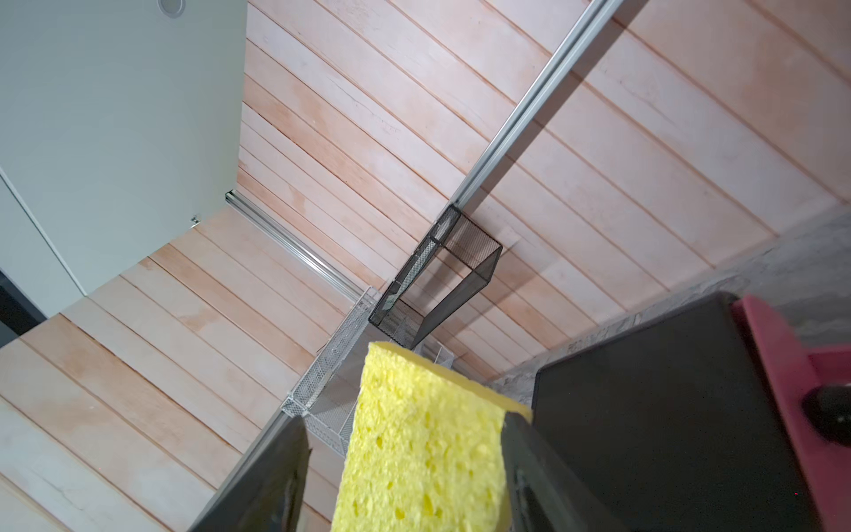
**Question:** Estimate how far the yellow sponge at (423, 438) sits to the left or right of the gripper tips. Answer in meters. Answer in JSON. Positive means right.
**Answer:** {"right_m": 0.005}

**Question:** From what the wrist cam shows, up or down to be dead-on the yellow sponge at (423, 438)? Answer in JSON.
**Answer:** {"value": "down"}

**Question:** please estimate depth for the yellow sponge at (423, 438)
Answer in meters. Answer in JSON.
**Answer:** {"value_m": 0.116}

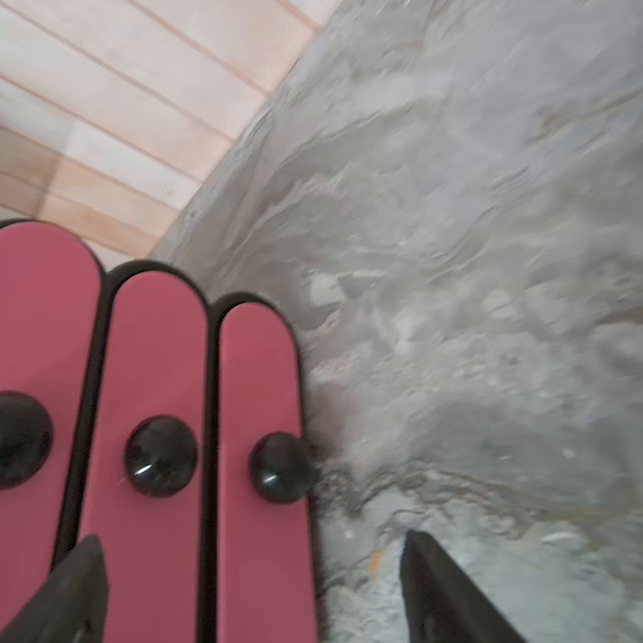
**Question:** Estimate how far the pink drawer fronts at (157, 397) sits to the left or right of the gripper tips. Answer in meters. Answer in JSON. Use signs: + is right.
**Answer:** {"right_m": -0.047}

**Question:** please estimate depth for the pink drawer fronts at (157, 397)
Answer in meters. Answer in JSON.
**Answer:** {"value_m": 0.202}

